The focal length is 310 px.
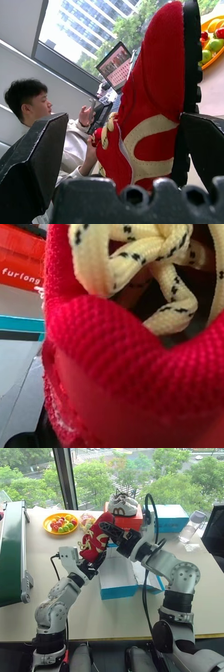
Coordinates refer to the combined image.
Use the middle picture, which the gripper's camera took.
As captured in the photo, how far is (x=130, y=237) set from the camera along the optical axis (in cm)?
6.0

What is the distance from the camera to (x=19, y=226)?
0.36 metres

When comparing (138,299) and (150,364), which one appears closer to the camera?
(150,364)

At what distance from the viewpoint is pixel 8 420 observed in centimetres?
6.6

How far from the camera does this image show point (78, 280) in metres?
0.06

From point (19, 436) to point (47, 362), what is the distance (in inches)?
0.68

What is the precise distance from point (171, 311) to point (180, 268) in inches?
0.50

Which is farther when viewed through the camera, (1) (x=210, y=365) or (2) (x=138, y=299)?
(2) (x=138, y=299)

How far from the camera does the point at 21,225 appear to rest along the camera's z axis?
0.36 m

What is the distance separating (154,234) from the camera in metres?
0.06

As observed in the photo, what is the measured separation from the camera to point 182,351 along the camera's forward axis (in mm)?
54

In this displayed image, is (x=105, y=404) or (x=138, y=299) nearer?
(x=105, y=404)

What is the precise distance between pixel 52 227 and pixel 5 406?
41 millimetres

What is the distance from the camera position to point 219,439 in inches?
2.10

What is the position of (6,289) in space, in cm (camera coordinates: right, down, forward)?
(-13.1, -5.7, 38.0)

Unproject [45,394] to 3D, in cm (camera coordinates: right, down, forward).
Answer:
(-1.4, 1.2, 6.4)

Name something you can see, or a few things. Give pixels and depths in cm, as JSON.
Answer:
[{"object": "red box", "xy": [5, 256], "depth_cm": 35.9}]
